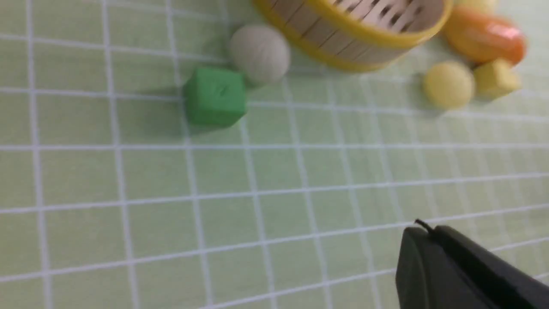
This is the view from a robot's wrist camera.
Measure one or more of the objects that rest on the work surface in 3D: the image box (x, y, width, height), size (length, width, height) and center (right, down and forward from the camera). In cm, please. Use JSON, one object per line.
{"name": "green cube", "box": [184, 67, 63, 59], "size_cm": [4.0, 3.5, 3.4], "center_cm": [-4.8, -4.1, 30.0]}
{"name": "white ball", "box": [229, 25, 62, 60], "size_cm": [4.8, 3.9, 3.2], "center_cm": [-1.3, -8.5, 34.1]}

